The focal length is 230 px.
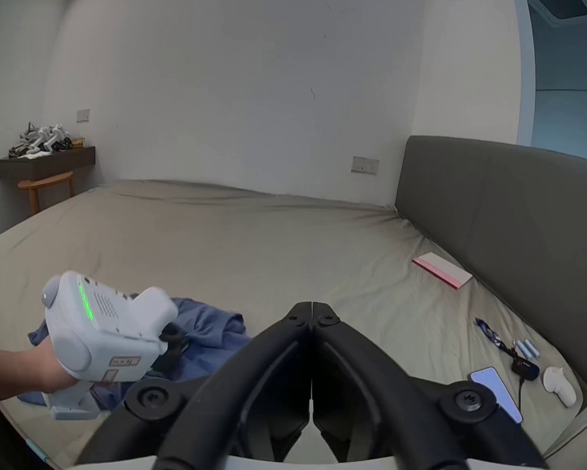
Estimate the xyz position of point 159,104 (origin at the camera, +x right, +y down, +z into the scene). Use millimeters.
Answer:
(-897, -809, 1165)

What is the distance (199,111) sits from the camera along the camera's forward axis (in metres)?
1.202

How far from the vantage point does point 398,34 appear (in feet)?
3.195

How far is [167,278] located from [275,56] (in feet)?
4.227

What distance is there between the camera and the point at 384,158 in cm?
132.5

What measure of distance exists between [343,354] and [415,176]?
1.313 metres

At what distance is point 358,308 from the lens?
0.541 metres

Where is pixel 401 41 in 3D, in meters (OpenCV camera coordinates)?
(0.678, -1.232, 0.991)

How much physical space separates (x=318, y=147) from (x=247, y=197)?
52.0 centimetres

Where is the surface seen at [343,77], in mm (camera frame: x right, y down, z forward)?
(286, -933, 1124)

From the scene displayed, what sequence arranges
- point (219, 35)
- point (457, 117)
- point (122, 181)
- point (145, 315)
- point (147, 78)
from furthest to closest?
point (122, 181) → point (147, 78) → point (219, 35) → point (457, 117) → point (145, 315)

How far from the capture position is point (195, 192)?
1.239 meters

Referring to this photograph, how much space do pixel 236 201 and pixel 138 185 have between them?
2.311 ft

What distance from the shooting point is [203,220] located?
92.7 cm

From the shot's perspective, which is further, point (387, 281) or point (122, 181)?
point (122, 181)

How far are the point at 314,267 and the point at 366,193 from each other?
90.5 centimetres

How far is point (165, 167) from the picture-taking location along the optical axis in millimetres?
1341

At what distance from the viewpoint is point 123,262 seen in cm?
57.0

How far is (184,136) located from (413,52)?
1.600m

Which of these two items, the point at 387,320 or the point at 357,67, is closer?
the point at 387,320

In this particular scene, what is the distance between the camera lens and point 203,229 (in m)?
0.851

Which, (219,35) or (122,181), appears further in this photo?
(122,181)

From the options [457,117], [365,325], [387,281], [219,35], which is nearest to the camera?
[365,325]
